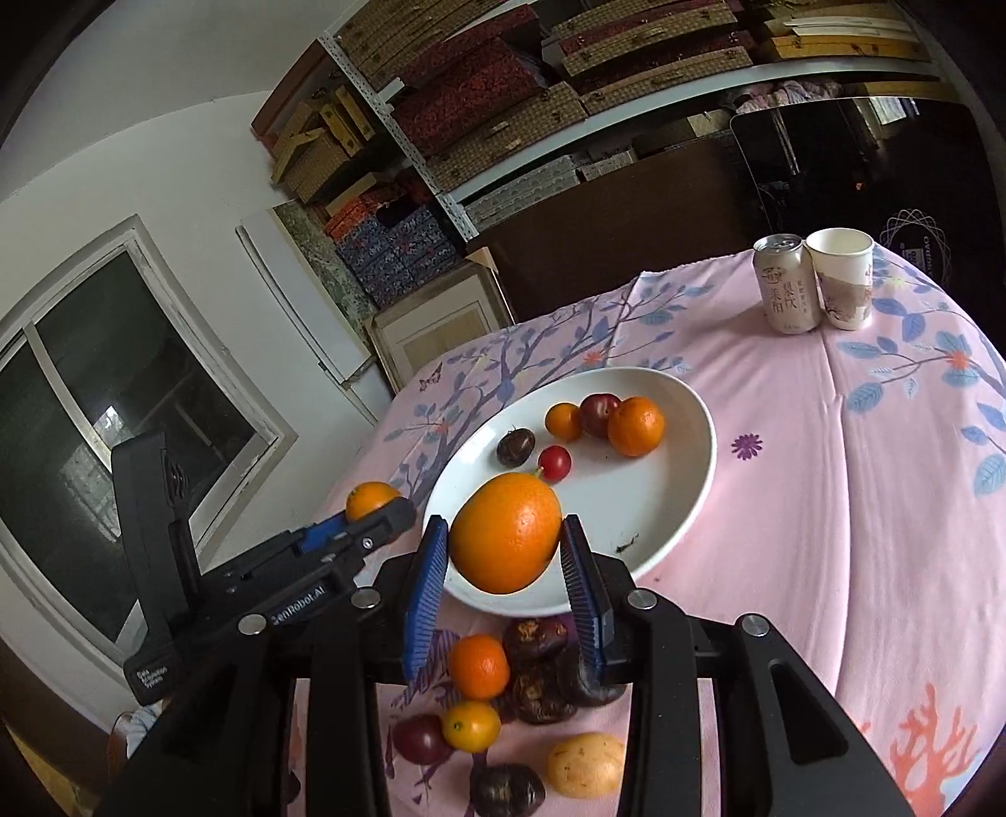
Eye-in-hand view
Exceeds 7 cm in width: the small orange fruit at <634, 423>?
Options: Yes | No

No

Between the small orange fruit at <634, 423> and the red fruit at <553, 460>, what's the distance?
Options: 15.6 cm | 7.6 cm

7.6 cm

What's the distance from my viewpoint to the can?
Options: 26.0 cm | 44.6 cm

26.0 cm

